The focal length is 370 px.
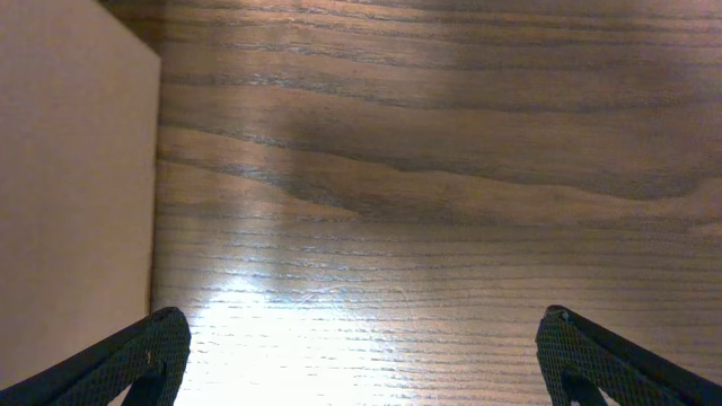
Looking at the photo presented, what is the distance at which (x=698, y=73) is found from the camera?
0.151 m

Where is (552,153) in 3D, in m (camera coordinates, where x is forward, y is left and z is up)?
(0.150, -0.080, 0.020)

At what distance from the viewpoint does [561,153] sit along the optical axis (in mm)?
150

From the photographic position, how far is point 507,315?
14.9 centimetres

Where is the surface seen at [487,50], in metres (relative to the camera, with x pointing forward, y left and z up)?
(0.151, -0.054, 0.063)

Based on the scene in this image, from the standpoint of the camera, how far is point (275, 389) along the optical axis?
0.486 feet

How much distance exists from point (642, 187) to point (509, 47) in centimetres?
8.0

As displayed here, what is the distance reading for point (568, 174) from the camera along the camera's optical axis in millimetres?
150

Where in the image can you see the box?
(68, 169)

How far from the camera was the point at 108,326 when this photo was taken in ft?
0.429

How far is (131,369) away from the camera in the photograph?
76 mm

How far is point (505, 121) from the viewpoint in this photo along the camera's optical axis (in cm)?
15.0

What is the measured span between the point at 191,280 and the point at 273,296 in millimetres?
34

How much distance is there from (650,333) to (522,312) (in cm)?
5.4
